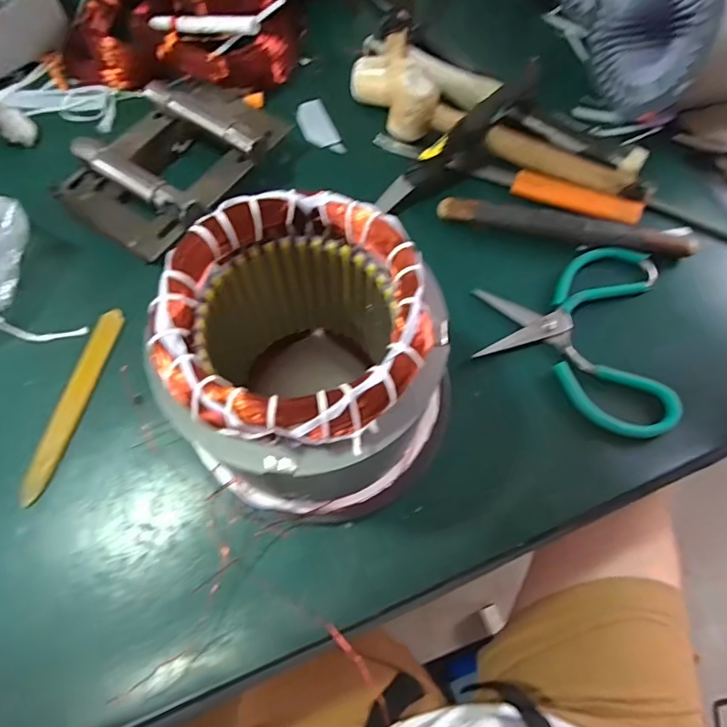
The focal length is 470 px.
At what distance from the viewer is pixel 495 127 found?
47.2cm

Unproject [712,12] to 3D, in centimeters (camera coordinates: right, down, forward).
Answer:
(30.3, -30.5, 41.3)

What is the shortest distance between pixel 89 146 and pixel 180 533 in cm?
36.1

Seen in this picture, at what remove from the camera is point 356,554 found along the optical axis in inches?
13.30

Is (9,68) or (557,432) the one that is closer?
(557,432)

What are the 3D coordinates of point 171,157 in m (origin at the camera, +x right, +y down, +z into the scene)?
(-0.200, -0.215, 0.496)

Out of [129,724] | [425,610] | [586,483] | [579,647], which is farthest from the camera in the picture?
[425,610]

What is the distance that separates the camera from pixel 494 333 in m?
0.41

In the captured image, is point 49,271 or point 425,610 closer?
point 49,271

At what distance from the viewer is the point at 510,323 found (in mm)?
415

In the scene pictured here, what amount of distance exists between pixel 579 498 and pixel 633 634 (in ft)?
0.80

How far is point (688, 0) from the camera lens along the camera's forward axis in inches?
16.86

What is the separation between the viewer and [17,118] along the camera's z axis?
1.611 feet

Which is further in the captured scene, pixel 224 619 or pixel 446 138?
pixel 446 138

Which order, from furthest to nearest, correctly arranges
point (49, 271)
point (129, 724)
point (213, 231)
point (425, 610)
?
point (425, 610)
point (49, 271)
point (129, 724)
point (213, 231)

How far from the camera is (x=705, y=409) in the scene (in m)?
0.41

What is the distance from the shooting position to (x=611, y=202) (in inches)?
17.77

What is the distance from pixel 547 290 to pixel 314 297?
21.4cm

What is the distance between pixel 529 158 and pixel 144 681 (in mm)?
537

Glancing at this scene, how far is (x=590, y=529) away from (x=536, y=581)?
94 mm

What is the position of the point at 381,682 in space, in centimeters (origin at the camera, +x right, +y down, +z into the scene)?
(1.9, 33.4, 49.7)

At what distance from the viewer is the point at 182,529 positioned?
1.160ft

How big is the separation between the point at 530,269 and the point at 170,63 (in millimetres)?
463
